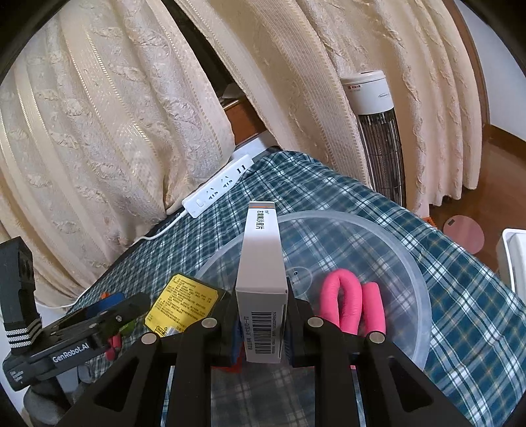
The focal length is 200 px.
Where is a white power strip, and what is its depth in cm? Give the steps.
Location: (205, 196)
Endpoints: (187, 211), (250, 157)
Apparent size = sqrt((250 - 187)^2 + (211 - 157)^2) = 83 px
Real size: about 18.8 cm
Distance from the camera = focal length * real size / apparent size = 200 * 18.8 / 83 = 45.3 cm
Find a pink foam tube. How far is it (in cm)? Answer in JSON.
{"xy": [347, 321], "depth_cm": 12.5}
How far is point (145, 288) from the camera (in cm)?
33.3
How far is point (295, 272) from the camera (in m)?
0.20
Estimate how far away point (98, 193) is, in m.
0.43
